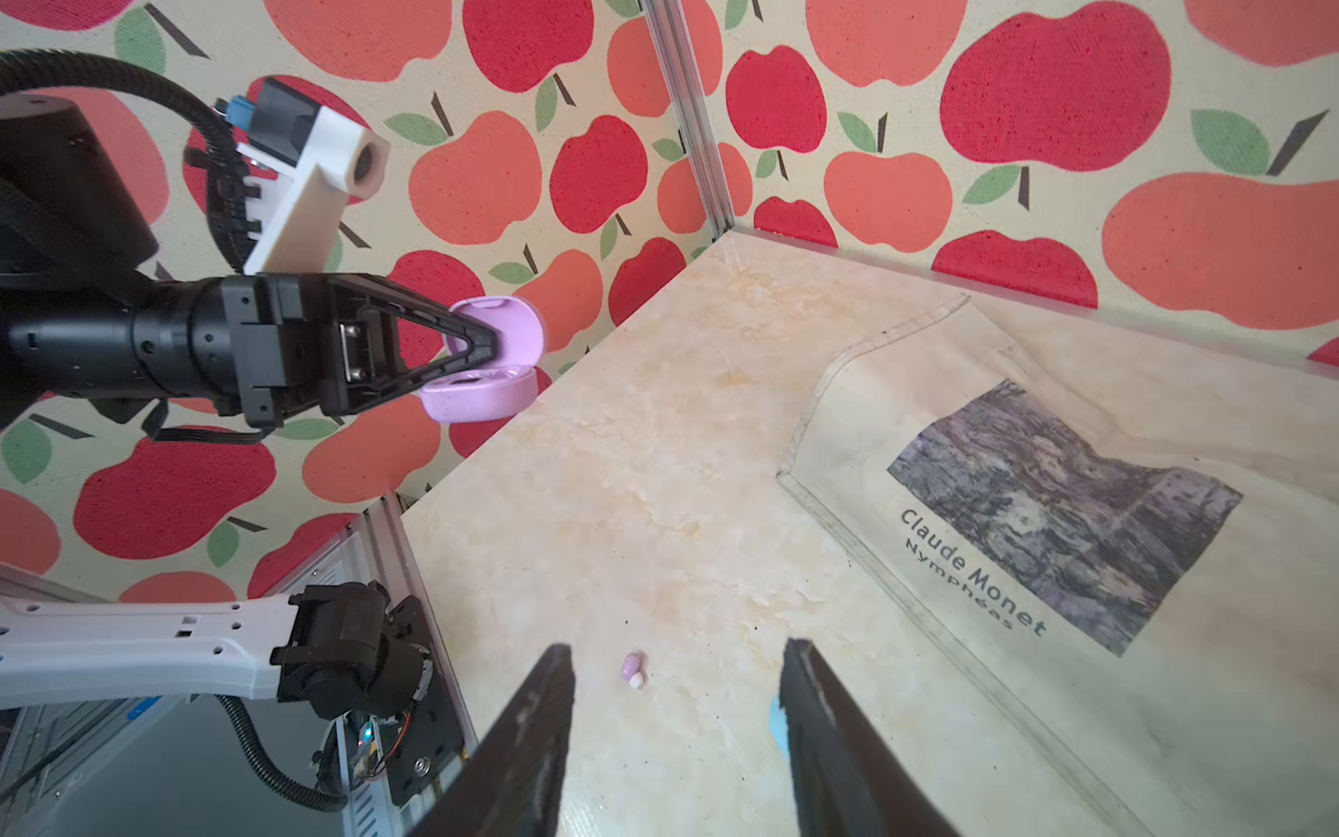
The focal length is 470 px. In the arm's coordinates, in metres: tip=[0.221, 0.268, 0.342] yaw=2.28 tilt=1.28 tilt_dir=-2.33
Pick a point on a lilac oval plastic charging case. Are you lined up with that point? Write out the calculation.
Lilac oval plastic charging case: pixel (495, 390)
Where the gripper would land if lowered vertically: below the picture
Offset right in the picture ≈ -0.095 m
Offset up in the picture ≈ 0.128 m
Picture right, in the arm's axes = (cos(yaw), sin(yaw)) = (cos(2.28), sin(2.28)) = (-0.651, 0.759)
Picture up, in the arm's axes = (-sin(yaw), cos(yaw)) = (-0.759, -0.651)
Move = offset right × picture right + offset up × picture up = -0.095 × (-0.651, 0.759) + 0.128 × (-0.759, -0.651) = (-0.035, -0.155) m
New position = tip + move = (0.221, 0.268) + (-0.035, -0.155) = (0.186, 0.113) m
Length of the move = √((-0.035)² + (-0.155)²) = 0.159 m
Lined up (within 0.02 m)? 0.159 ≥ 0.02, so no
